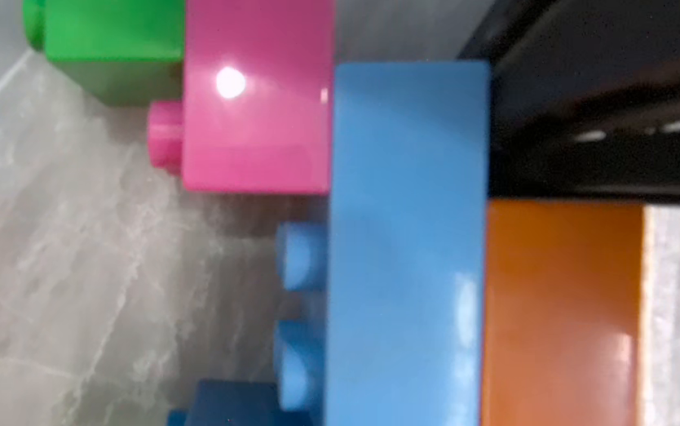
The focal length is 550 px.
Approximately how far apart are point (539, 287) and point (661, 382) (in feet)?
0.171

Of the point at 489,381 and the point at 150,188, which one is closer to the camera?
the point at 489,381

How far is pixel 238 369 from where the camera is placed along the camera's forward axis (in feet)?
0.335

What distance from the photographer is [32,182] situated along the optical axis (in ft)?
0.313

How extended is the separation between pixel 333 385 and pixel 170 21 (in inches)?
1.95

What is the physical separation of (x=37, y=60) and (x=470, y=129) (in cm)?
7.8

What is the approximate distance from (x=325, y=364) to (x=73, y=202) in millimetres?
58

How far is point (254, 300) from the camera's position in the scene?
0.336 feet

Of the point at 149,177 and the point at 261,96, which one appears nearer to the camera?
the point at 261,96

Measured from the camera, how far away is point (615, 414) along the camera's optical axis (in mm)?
78

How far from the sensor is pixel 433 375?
0.242 feet

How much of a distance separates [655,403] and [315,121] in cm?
8.2

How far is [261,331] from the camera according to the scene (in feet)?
0.337

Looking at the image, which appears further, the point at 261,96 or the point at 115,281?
the point at 115,281

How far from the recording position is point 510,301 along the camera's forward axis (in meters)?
0.076

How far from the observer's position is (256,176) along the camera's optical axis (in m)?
0.071

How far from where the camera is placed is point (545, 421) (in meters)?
0.077

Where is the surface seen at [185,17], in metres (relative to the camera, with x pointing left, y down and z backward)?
(0.021, -0.024, -0.070)

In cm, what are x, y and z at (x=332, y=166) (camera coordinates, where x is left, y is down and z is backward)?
(0.2, -0.5, -7.3)

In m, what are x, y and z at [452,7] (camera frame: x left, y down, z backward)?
(-0.018, -0.034, -0.109)

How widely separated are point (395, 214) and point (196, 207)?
0.043 meters
